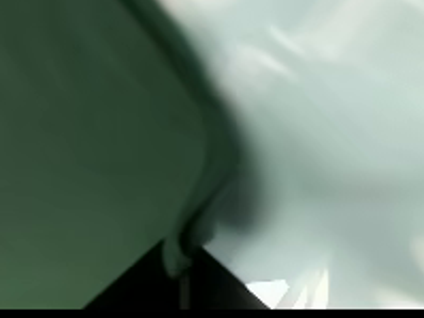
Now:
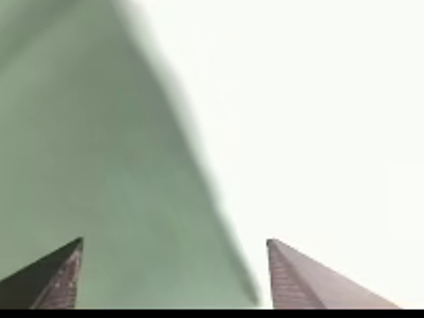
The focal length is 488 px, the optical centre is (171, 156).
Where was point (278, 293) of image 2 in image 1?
moved
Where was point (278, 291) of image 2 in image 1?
moved
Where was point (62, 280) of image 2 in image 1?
on the gripper
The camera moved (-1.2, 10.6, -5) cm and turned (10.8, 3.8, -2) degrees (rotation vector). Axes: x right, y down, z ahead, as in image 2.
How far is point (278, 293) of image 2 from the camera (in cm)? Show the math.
In image 1: it moved, so can't triangulate
Depth ≈ 18.3 cm
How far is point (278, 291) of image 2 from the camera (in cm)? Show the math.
In image 1: it moved, so can't triangulate
Depth ≈ 18.3 cm
